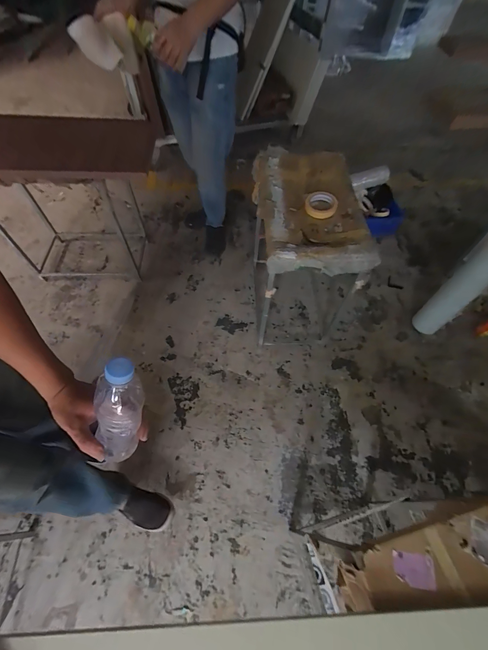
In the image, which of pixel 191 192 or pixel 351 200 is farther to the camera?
pixel 191 192

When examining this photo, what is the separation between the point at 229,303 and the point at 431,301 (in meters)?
0.852

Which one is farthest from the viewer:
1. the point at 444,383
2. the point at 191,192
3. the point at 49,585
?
the point at 191,192

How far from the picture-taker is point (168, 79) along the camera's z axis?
1003 millimetres

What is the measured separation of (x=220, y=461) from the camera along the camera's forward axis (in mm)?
1043

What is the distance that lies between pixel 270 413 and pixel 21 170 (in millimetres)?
1161

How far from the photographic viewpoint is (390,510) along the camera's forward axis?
0.757 meters

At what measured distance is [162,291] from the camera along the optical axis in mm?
1386

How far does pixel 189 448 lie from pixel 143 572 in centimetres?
36.5

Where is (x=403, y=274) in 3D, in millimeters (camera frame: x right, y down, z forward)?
(806, -255, 1462)

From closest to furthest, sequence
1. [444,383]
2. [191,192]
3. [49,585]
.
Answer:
[49,585], [444,383], [191,192]

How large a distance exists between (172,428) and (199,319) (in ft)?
1.573

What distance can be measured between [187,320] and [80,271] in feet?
2.005

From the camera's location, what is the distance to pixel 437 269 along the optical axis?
4.723 ft

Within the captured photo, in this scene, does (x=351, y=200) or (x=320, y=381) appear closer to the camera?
(x=351, y=200)

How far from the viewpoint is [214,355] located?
1256 mm

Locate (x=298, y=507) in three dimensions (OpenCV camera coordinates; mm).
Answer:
(184, 614, 974)

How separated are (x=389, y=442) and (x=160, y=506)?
0.831 metres

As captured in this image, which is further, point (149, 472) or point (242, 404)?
point (242, 404)

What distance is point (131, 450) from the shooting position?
45.2cm

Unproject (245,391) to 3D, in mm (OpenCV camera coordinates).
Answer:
(5, 270, 1181)

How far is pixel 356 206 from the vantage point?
862mm

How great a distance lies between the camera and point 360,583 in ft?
1.408
